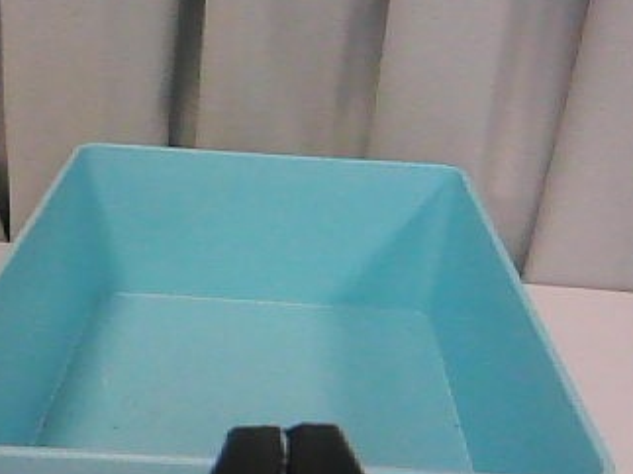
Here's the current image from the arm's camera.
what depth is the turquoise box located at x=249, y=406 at 20.0 inches
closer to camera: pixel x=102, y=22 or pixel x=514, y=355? pixel x=514, y=355
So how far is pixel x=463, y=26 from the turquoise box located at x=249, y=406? 10.4 inches
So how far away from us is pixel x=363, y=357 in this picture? 22.3 inches
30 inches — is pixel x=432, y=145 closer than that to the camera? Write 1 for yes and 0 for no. 1
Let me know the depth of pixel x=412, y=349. 22.8 inches
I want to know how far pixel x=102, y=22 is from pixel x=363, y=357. 10.1 inches
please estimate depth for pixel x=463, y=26 23.4 inches
